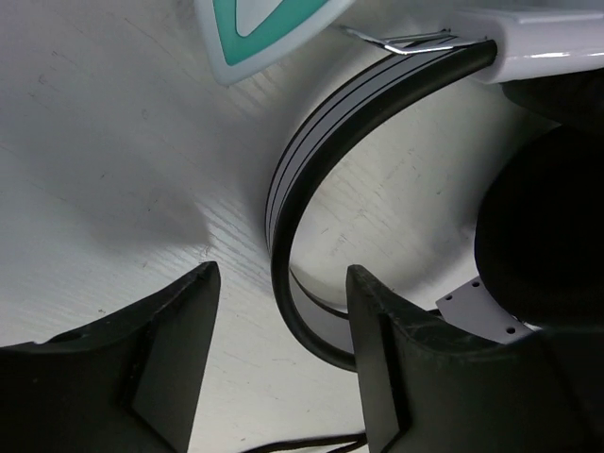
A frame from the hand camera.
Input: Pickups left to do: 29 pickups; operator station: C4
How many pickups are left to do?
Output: There are 29 pickups left to do.
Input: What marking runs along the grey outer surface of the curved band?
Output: Thin dark lines run along the length of the grey surface.
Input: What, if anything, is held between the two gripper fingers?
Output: Nothing is held between the gripper fingers.
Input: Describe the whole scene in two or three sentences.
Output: A pair of headphones with a curved black and grey band lies on a pale surface, with dark padded parts at the right. Two black gripper fingers reach in from the bottom, and a teal and white object is partly visible at the top. A thin black cable lies near the bottom edge.
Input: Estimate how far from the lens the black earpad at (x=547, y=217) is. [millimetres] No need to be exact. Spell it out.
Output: one hundred seventy-four millimetres
